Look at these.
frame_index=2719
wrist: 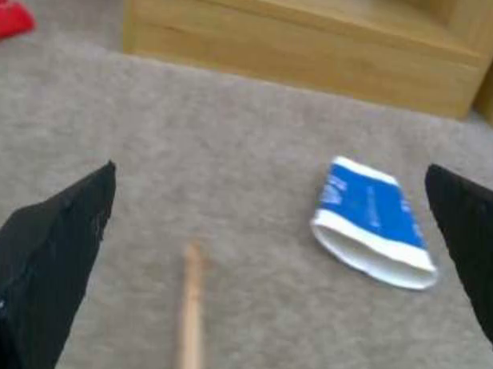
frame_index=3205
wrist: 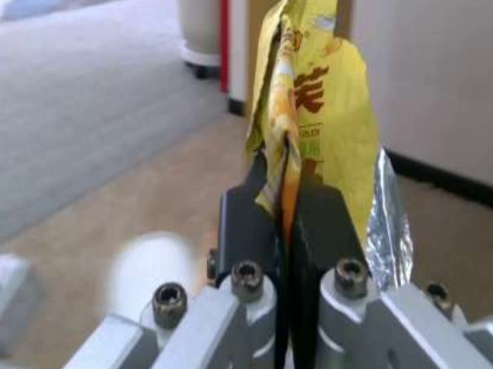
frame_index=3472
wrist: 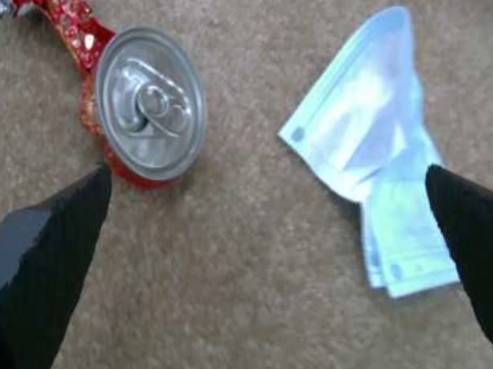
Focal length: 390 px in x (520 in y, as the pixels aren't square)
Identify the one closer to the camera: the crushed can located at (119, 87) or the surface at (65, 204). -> The surface at (65, 204) is closest.
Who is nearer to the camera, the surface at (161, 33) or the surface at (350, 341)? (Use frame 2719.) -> The surface at (350, 341) is closer to the camera.
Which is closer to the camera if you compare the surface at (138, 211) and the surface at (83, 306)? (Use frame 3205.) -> That's the surface at (83, 306).
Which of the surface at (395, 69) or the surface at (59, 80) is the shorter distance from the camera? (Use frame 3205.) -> The surface at (395, 69), by the look of it.
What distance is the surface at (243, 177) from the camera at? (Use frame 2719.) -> 45.9 centimeters, roughly.
